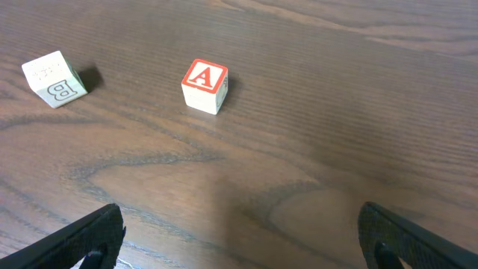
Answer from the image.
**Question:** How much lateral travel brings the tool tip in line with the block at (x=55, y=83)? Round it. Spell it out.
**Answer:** Left: fifteen centimetres

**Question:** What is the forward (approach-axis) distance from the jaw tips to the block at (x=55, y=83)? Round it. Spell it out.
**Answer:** Twelve centimetres

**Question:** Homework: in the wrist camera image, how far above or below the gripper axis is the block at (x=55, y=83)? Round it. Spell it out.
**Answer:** Up: three centimetres

